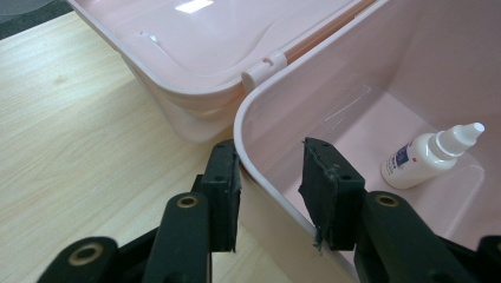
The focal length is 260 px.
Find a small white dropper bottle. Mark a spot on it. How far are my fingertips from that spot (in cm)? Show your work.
Where the fingertips would meet: at (272, 158), depth ≈ 11.4 cm
Small white dropper bottle: at (429, 157), depth ≈ 18.1 cm
Forward = object depth - fingertip depth = 18.1 - 11.4 = 6.7 cm
Right of the fingertips ≈ 11.8 cm
Down from the fingertips ≈ 0.4 cm
Distance = √(forward² + right² + down²) = √(6.7² + 11.8² + 0.4²) = 13.6 cm
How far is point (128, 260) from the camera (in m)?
0.061
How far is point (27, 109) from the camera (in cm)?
23.3
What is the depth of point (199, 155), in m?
0.226
